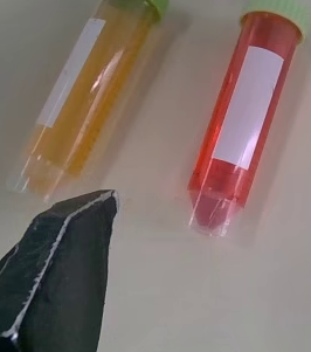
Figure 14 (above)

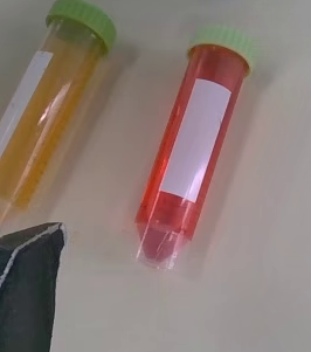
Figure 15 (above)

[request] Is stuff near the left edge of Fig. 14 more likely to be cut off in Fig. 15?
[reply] Yes.
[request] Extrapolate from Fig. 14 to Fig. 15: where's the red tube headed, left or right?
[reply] Left.
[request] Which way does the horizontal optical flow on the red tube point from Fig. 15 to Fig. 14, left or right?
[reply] Right.
